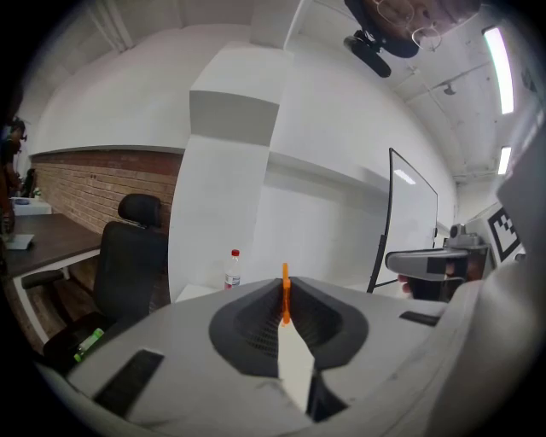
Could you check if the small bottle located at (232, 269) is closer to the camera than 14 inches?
no
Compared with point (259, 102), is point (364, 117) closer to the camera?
no
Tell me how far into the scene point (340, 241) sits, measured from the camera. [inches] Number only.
33.8
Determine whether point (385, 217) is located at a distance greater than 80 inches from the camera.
no
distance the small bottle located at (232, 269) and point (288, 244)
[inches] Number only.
15.3
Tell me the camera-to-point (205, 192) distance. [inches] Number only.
19.8
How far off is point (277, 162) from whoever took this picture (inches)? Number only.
27.9
